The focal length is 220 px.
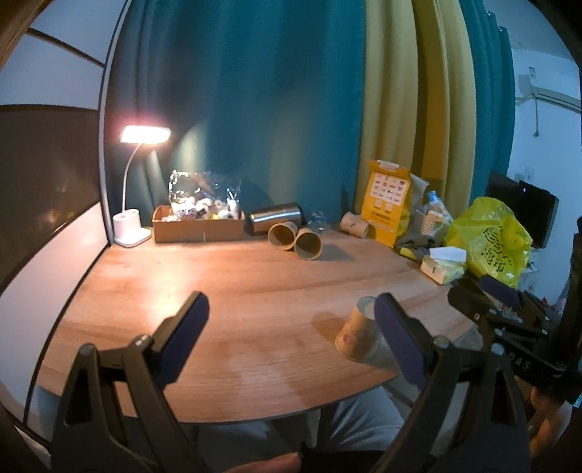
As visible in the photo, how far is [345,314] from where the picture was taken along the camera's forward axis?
0.39 m

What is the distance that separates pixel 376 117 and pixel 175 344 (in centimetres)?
86.5

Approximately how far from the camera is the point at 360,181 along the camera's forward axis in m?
0.80

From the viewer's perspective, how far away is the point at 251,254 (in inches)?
21.64

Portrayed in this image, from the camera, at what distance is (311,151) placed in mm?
691

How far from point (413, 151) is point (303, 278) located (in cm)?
75.5

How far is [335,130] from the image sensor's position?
68.2cm

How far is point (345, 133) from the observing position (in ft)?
2.30

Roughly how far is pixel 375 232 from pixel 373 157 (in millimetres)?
291

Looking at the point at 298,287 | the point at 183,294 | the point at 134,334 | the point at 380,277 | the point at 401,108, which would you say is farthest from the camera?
the point at 401,108

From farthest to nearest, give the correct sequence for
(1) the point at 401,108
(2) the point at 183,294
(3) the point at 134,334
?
(1) the point at 401,108 → (2) the point at 183,294 → (3) the point at 134,334

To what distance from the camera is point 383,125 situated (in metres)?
0.70

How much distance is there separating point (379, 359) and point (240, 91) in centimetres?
71.0

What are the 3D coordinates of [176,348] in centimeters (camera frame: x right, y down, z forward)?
(-4.7, 4.7, 7.8)

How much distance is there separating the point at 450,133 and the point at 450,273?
0.63m

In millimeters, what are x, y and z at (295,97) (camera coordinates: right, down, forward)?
(23, -427, 590)

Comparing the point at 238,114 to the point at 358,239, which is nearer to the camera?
the point at 238,114

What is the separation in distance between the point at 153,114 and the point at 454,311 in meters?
0.90

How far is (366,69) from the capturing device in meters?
0.60

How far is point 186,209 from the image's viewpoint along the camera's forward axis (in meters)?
0.53

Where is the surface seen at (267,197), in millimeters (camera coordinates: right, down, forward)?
(-70, -132, 735)

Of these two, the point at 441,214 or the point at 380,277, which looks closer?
the point at 380,277

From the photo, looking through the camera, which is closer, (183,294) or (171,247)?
(183,294)
